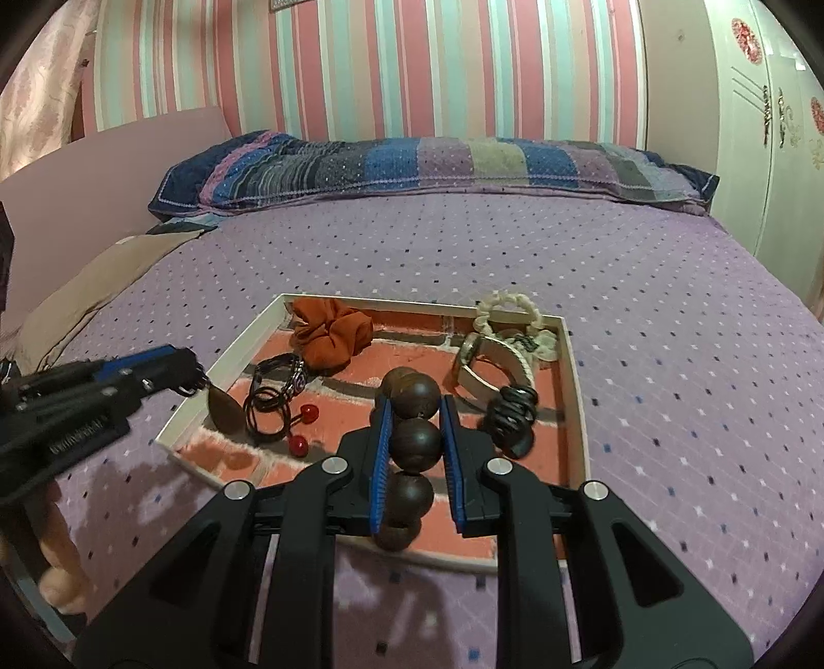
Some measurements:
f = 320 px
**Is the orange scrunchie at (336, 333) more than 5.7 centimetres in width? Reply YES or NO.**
YES

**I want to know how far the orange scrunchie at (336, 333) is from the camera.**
about 30.5 centimetres

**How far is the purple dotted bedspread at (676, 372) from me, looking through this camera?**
about 25.8 centimetres

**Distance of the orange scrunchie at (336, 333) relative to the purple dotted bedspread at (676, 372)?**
about 37.1 centimetres

